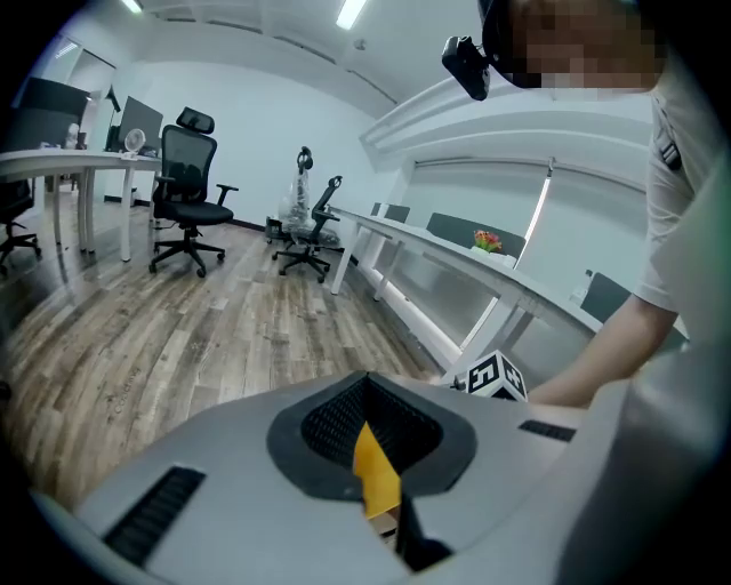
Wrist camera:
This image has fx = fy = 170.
| point 369,135 range from camera | 2.22 m |
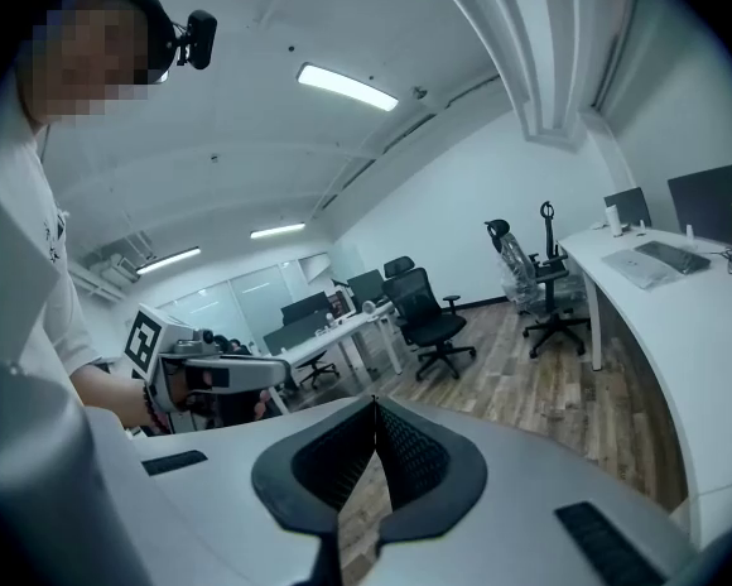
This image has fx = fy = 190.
| point 381,356 range from camera | 2.71 m |
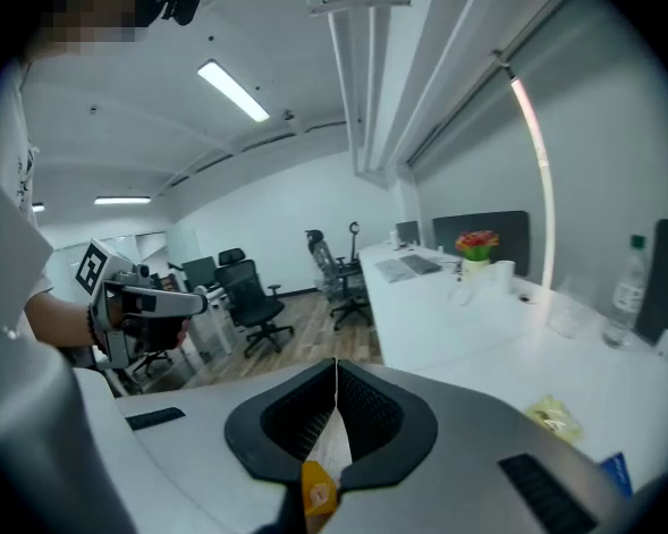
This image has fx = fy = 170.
| point 278,145 range from camera | 2.94 m |
